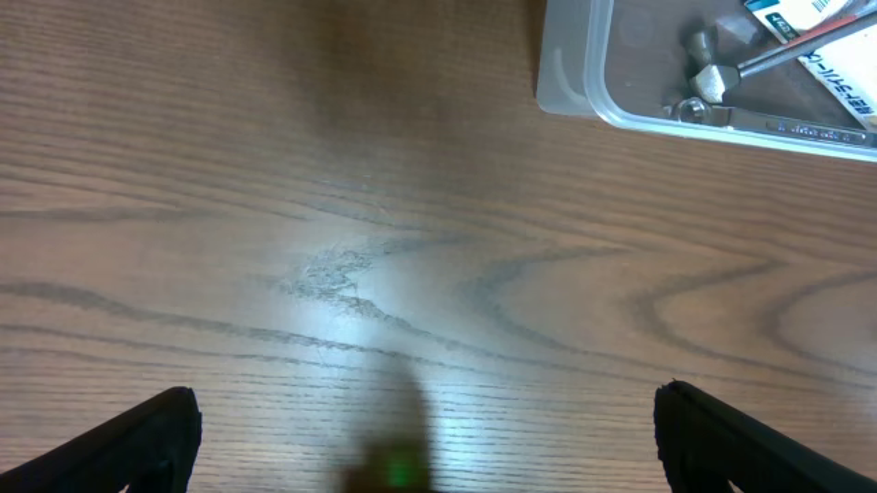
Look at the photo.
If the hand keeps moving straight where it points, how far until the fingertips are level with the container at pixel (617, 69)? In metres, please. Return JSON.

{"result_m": 0.205}

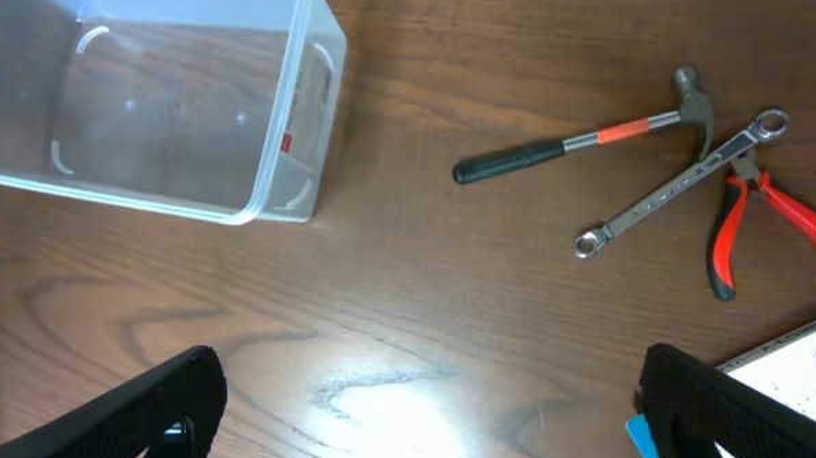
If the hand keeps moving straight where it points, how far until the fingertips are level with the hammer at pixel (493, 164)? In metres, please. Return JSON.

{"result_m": 0.248}

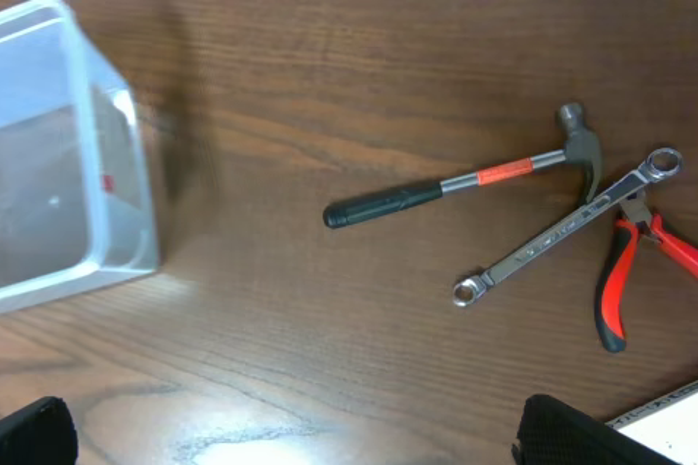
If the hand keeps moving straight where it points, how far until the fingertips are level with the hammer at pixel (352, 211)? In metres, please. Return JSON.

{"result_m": 0.248}

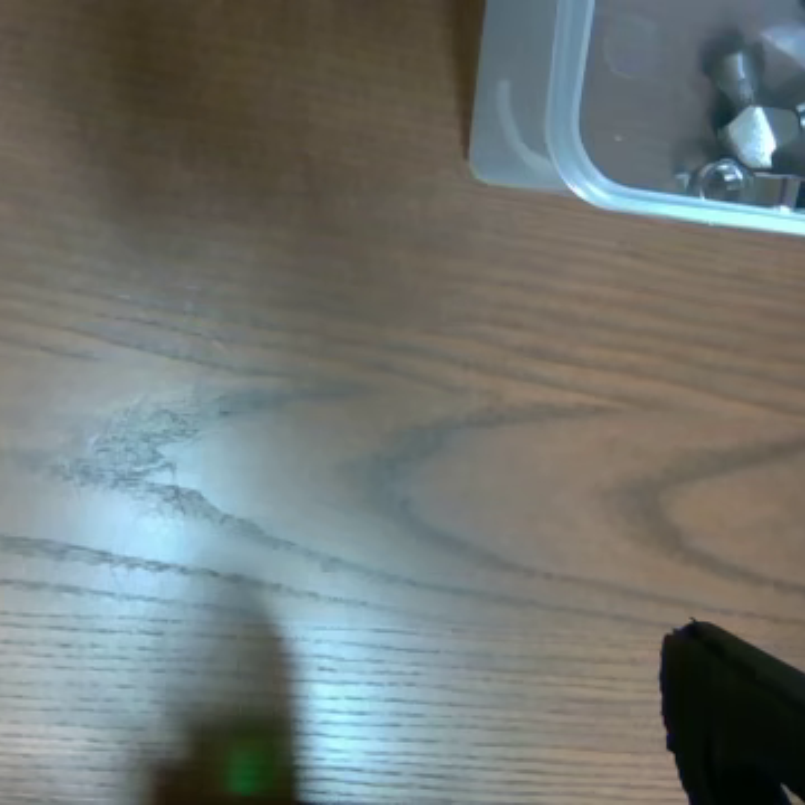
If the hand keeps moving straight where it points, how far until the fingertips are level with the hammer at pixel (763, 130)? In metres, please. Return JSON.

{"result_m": 0.201}

